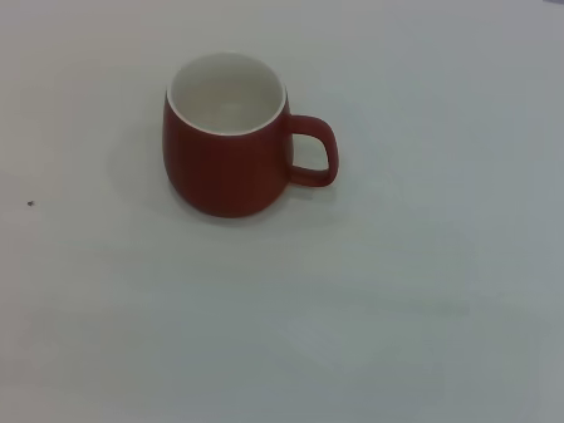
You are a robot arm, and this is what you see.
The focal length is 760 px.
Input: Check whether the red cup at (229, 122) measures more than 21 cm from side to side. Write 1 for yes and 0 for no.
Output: 0
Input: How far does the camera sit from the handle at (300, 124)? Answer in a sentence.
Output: Relative to the camera, the handle at (300, 124) sits at a depth of 54.7 cm.
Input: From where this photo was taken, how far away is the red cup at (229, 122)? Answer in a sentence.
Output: In camera coordinates, the red cup at (229, 122) has a depth of 58.7 cm.
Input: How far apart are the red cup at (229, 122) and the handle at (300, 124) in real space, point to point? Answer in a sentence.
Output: The red cup at (229, 122) and the handle at (300, 124) are 7.0 cm apart.
